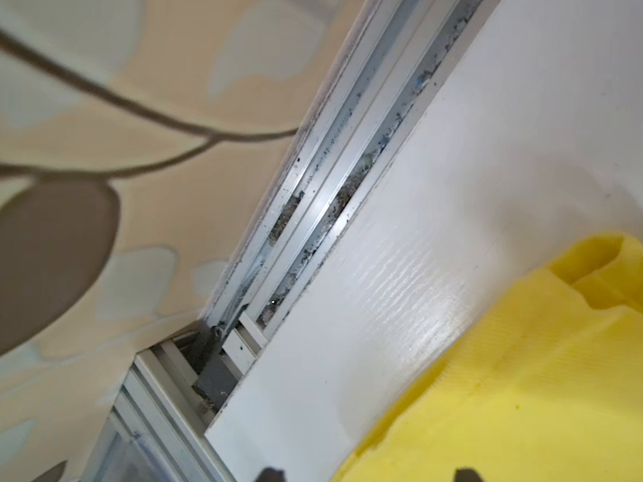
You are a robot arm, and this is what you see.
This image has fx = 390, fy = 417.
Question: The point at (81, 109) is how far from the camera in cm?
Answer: 15.5

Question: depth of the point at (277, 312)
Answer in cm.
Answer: 24.8

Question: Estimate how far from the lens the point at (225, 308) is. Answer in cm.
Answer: 32.2

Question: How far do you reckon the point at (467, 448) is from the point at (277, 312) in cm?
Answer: 13.6

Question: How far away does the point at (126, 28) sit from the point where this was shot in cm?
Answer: 14.6

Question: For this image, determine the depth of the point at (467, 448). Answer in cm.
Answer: 15.2

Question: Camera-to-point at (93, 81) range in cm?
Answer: 15.0

